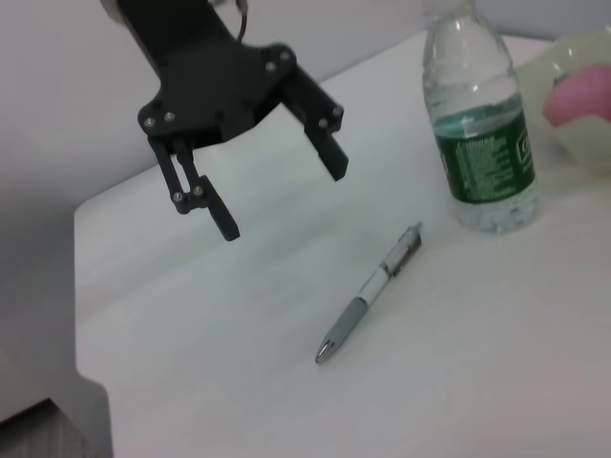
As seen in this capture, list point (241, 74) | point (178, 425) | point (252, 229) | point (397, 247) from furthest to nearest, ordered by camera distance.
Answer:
point (252, 229) → point (397, 247) → point (178, 425) → point (241, 74)

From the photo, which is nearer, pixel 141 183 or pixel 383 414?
pixel 383 414

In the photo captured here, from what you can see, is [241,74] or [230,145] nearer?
[241,74]

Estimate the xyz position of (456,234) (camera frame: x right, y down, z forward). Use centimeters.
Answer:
(10.8, 0.3, 43.1)

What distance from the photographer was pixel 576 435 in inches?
10.61

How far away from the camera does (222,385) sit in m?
0.388

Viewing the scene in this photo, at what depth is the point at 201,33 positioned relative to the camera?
0.320m

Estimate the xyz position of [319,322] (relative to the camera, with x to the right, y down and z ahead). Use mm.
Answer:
(5, 65, 404)

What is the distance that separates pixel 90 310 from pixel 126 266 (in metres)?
0.064

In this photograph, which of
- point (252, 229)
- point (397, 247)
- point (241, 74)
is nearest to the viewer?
point (241, 74)

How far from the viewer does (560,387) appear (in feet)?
0.963

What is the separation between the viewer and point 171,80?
31.7cm

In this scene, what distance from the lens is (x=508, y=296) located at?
0.359m

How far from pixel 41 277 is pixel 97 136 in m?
0.220

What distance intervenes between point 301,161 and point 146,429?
35.3cm

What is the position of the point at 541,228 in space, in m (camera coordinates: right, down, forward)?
(0.158, -0.001, 0.402)

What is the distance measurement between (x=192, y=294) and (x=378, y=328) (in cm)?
19.0

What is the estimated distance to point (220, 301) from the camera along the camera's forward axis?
47.2 cm

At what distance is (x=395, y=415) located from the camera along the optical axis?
1.036 ft

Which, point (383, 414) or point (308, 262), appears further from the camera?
point (308, 262)

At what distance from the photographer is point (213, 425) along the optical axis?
36.1 cm

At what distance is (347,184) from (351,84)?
29.5 centimetres

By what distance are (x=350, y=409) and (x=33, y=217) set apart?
628mm
